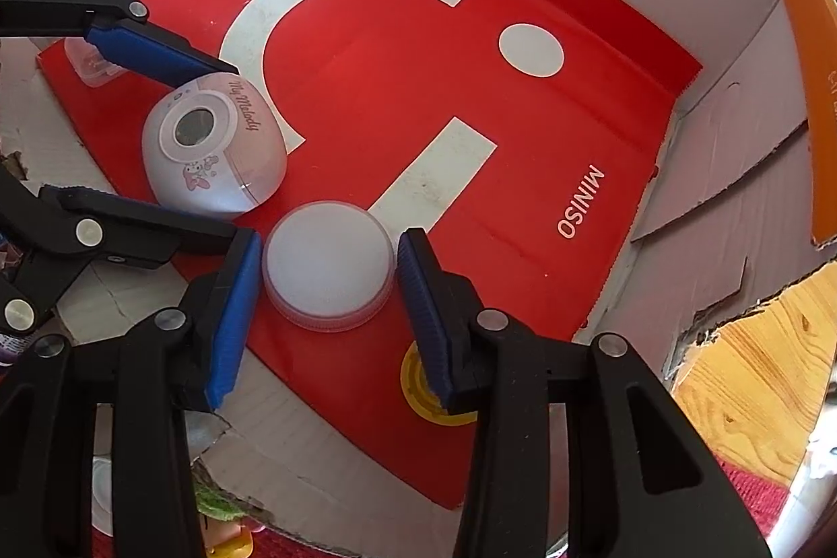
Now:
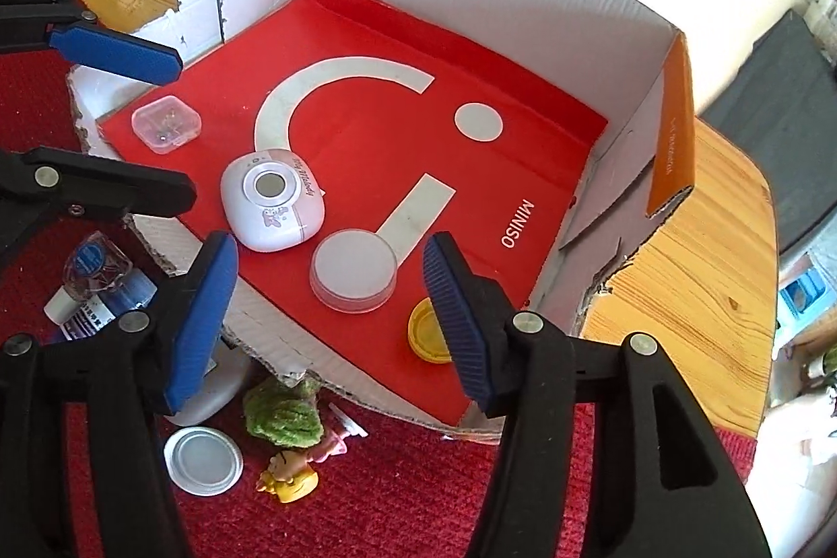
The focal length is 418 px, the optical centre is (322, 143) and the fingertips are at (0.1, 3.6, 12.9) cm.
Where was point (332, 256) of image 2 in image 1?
[294, 242]
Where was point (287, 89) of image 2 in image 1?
out of view
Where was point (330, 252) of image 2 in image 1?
[293, 234]
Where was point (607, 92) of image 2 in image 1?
[703, 23]
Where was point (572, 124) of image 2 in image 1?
[654, 63]
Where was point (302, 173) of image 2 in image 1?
[245, 108]
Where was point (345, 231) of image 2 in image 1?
[321, 203]
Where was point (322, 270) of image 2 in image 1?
[278, 263]
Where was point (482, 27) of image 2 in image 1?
out of view
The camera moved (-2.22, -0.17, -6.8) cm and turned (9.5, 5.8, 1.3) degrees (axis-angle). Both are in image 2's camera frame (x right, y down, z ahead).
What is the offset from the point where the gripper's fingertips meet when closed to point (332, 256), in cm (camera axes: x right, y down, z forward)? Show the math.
In image 1: (294, 242)
Lens distortion: small
Without the rotation = (294, 242) rotated by (-9.5, -5.8, -1.3) degrees = (251, 322)
Parallax in x = 251 − 332 = -81 px
Pixels from centre = 251 − 322 = -71 px
Depth = (focal length × move right − pixels from centre × move ahead) / parallax = (418 × (-2.22) − (-71) × (-6.8)) / (-81) = (-927.96 − 482.8) / (-81) = -1410.76 / (-81) = 17.4 cm
Right of the camera ≈ 0.4 cm
Down from the camera ≈ 4.9 cm
Offset = (right, down, depth) − fingertips = (0.4, 4.9, 17.4) − (0.1, 3.6, 12.9) = (0.3, 1.3, 4.5) cm
Between the fingers? no
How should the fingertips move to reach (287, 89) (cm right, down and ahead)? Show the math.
In image 1: out of view, so can't triangulate
Depth ≈ 25.5 cm
Right of the camera = (x − centre x) × depth / focal length = (287 − 322) × 25.5 / 418 = -2.1 cm
Down from the camera = (y − centre y) × depth / focal length = (89 − 143) × 25.5 / 418 = -3.3 cm
Offset = (right, down, depth) − fingertips = (-2.1, -3.3, 25.5) − (0.1, 3.6, 12.9) = (-2.2, -6.9, 12.6) cm
Between the fingers? no
